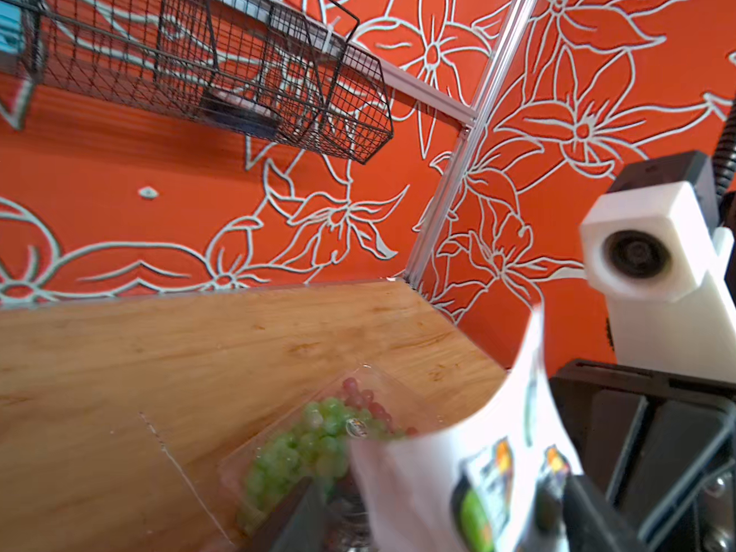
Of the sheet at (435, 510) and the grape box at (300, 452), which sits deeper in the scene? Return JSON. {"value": "grape box"}
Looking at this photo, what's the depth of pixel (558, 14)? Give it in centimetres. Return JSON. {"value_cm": 69.9}
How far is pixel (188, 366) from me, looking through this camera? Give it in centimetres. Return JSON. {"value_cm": 50.7}
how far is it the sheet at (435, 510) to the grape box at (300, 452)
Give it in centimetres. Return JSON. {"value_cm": 31.6}
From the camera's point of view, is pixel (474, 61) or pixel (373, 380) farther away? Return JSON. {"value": "pixel (474, 61)"}
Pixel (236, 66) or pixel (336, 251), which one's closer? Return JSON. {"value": "pixel (236, 66)"}
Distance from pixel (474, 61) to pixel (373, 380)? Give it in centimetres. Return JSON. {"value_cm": 63.1}
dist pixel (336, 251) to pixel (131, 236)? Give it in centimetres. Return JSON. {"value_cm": 34.5}
